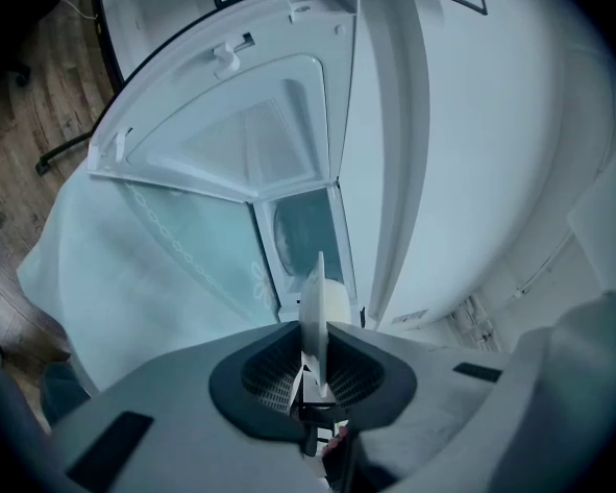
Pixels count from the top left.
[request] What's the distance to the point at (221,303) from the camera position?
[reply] approximately 263 mm
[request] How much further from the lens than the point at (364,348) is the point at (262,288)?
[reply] approximately 364 mm
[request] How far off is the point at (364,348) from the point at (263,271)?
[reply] approximately 420 mm
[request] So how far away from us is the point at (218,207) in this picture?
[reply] approximately 300 mm
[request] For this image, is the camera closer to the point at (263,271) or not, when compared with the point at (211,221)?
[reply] nope
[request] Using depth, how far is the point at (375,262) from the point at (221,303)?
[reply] approximately 1353 mm
